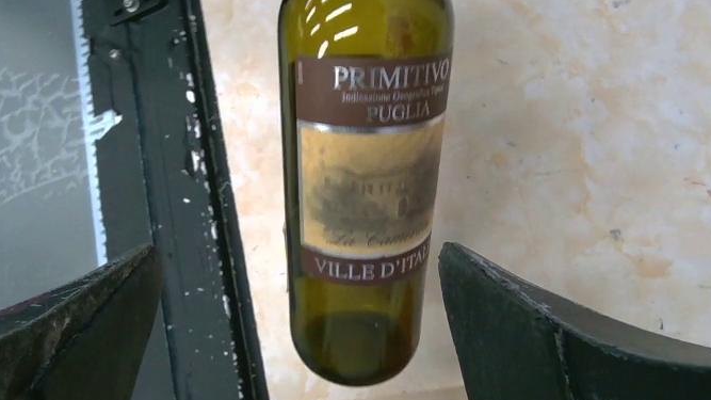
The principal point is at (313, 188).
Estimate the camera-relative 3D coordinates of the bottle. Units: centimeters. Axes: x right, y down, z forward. [1.9, -6.4, 16.9]
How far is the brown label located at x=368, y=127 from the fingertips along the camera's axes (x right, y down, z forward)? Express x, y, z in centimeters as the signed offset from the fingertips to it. [2.5, -4.4, 3.0]
